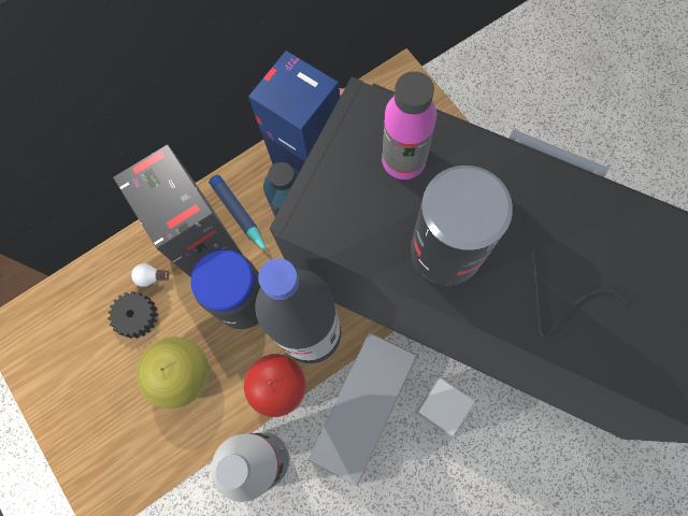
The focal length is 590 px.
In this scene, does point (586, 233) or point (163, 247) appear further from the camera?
point (163, 247)

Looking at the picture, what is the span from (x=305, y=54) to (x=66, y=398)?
845 mm

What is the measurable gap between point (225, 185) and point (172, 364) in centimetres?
25.3

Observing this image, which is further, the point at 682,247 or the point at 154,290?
the point at 154,290

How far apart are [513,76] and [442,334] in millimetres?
423

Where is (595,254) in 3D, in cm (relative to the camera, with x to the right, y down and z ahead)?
(23.0, -0.3, 54.3)

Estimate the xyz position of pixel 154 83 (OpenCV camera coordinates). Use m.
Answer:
(-0.340, -0.313, 1.061)

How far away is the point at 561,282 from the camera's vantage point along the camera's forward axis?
53.7 centimetres

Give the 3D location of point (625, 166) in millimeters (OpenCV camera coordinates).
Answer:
(379, -124, 799)

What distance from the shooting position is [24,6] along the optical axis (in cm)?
78.9

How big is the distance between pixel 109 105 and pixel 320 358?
638 mm

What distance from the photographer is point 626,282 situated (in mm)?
535

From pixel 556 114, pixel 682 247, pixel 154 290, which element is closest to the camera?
pixel 682 247

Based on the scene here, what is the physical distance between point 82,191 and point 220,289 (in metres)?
0.708

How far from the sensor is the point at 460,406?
2.222 feet

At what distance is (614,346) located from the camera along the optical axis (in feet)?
1.706

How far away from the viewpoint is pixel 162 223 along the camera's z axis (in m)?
0.625

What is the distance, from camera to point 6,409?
741mm

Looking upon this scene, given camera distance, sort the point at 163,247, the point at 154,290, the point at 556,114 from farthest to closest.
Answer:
the point at 556,114 → the point at 154,290 → the point at 163,247

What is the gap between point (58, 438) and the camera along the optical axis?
28.63 inches

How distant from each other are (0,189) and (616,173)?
1.012 m

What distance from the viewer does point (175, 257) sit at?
66.3 cm

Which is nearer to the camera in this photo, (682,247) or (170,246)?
(682,247)
